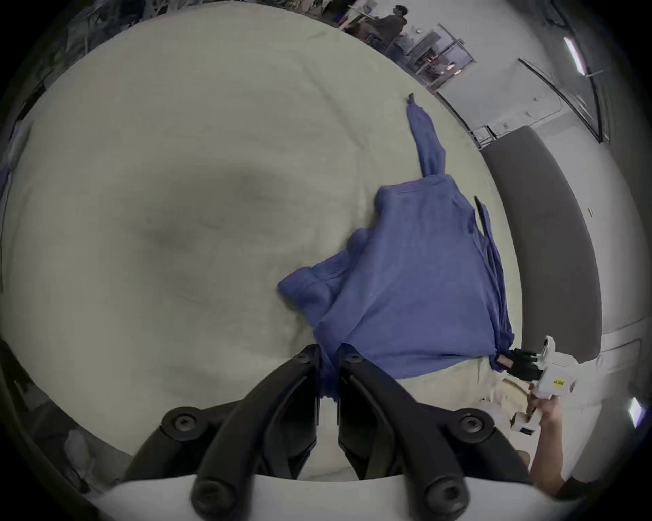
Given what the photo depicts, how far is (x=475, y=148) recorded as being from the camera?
3.016ft

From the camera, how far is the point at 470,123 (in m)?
4.703

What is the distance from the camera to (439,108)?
682 mm

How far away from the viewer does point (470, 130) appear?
497.4cm

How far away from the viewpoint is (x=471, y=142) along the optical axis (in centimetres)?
90.9
